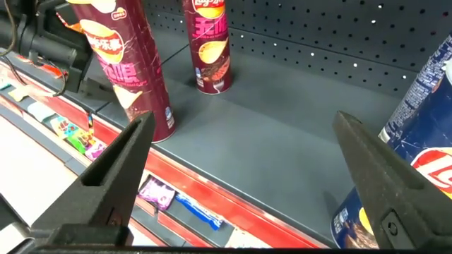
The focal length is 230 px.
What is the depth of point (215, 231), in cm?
65.2
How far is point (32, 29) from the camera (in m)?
0.306
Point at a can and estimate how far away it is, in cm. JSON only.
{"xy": [114, 22], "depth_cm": 21.9}
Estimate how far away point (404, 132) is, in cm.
15.1
